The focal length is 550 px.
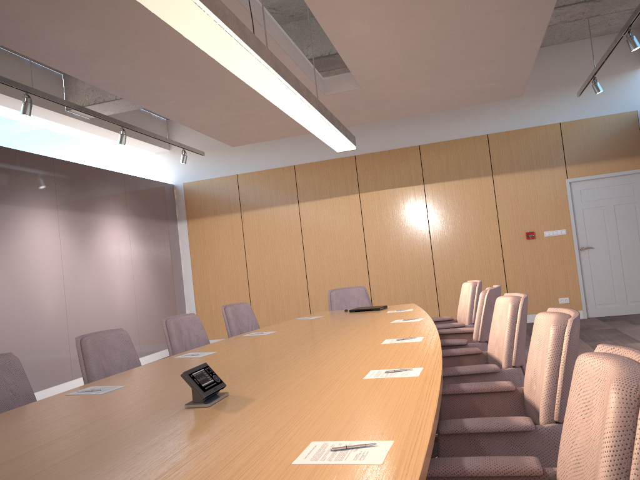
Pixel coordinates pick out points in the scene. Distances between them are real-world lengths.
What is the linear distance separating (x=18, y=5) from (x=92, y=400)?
2610 millimetres

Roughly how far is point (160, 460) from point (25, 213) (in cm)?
613

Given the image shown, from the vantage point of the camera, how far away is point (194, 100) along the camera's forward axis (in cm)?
577

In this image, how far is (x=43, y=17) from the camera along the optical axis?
372 centimetres

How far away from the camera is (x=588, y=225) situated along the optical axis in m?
8.51

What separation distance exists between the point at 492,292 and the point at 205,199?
7156 millimetres

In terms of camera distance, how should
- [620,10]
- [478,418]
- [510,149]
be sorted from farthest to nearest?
[510,149]
[620,10]
[478,418]

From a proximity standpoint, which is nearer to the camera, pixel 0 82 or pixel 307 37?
pixel 0 82

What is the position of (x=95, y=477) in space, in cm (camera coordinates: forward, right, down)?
(145, -59, 62)

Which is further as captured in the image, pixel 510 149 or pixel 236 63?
pixel 510 149

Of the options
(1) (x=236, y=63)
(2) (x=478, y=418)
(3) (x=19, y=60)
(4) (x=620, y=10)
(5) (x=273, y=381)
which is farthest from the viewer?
(3) (x=19, y=60)

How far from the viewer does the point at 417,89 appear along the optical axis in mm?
6232

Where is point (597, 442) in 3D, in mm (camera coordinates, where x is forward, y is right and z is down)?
(1265, 633, 462)

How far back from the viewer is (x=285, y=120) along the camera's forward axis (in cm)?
693

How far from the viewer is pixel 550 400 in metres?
1.97

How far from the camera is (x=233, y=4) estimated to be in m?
3.83

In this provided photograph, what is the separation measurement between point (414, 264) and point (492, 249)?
125 centimetres

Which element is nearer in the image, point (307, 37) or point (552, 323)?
point (552, 323)

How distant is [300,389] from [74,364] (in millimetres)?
5974

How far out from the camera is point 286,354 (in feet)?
10.6

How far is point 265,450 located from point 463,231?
25.8 ft

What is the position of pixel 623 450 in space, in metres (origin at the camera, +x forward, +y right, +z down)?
(1.06, 0.58, 0.40)

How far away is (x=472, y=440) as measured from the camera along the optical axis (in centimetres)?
197
